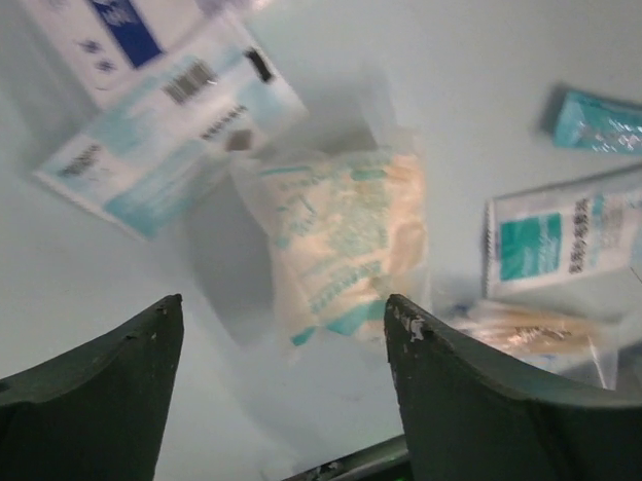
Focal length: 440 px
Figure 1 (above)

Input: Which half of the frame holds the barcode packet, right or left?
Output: Left.
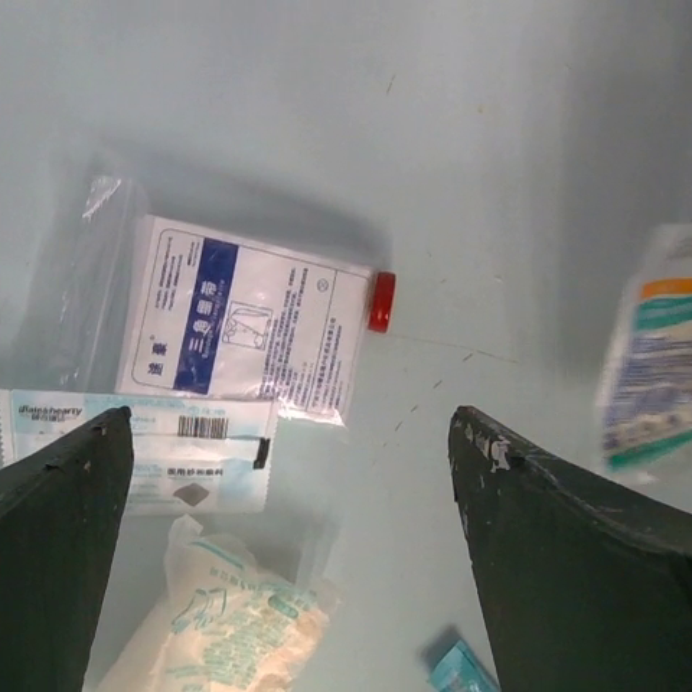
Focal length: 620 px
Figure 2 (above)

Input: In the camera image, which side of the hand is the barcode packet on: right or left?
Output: Left.
